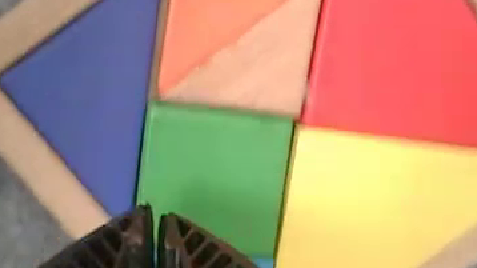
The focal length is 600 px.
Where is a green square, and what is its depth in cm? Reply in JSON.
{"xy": [213, 172], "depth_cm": 14.7}
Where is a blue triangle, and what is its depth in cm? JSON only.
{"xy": [88, 83], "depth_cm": 14.4}
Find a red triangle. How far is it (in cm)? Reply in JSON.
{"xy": [413, 38], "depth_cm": 14.4}
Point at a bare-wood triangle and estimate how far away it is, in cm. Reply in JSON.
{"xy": [253, 72], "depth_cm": 14.3}
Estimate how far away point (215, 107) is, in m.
0.145
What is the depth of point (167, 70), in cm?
14.2
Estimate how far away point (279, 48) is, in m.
0.142
